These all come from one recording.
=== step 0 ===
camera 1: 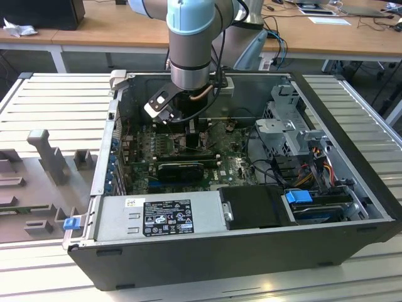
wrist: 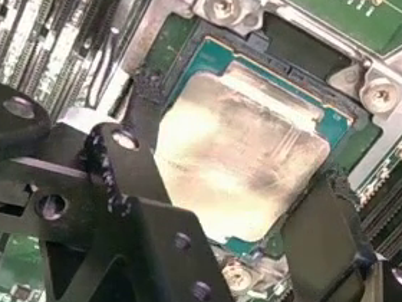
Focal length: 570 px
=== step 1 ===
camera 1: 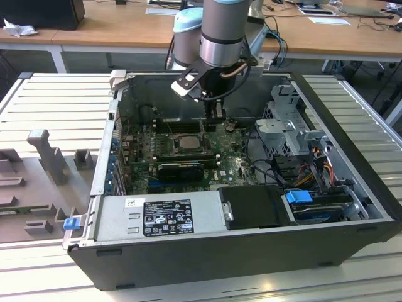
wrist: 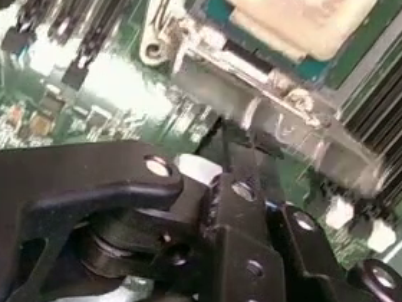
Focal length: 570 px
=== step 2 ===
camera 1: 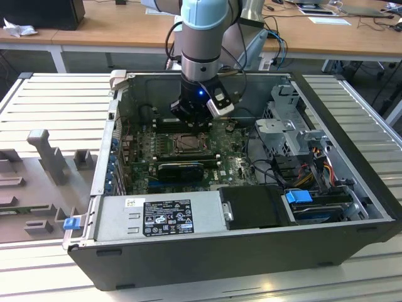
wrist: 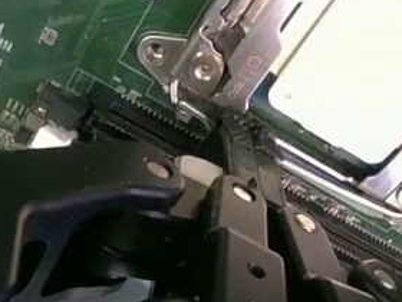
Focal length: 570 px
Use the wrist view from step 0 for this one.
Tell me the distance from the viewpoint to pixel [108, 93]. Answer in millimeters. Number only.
148
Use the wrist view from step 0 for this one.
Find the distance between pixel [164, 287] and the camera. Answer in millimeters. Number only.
75
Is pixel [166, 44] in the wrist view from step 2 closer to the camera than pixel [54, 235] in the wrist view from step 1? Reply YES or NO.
NO.
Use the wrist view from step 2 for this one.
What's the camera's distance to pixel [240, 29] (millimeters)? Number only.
139
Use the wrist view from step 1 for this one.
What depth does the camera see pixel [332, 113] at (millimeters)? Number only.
202
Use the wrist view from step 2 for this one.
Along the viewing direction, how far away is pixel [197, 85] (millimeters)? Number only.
148
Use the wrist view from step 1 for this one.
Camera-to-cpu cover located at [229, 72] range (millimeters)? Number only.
192
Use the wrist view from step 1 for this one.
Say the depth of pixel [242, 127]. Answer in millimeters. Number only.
161
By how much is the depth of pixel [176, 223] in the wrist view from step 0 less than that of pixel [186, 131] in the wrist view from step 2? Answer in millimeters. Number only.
71
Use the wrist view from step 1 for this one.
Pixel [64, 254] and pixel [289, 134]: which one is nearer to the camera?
pixel [64, 254]
